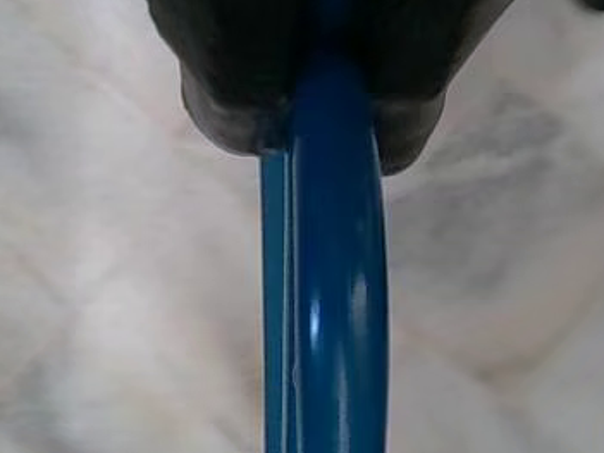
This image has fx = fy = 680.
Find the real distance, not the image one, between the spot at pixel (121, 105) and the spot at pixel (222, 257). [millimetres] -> Going straight from the spot at pixel (121, 105) to the spot at pixel (222, 257) covers 171 mm.
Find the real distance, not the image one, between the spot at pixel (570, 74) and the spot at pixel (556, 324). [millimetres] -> Going straight from the spot at pixel (570, 74) to the spot at pixel (556, 324) covers 249 mm.
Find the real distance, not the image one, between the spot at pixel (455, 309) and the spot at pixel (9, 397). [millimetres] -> Going straight from the spot at pixel (455, 309) to the spot at pixel (9, 397) covers 454 mm.
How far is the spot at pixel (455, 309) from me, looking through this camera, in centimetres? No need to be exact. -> From the lens, the spot at pixel (455, 309) is about 69 cm away.
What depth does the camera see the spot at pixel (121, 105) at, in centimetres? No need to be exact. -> The distance from the camera to the spot at pixel (121, 105) is 63 cm.
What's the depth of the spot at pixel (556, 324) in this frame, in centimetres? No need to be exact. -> The z-distance from the camera to the spot at pixel (556, 324) is 70 cm.
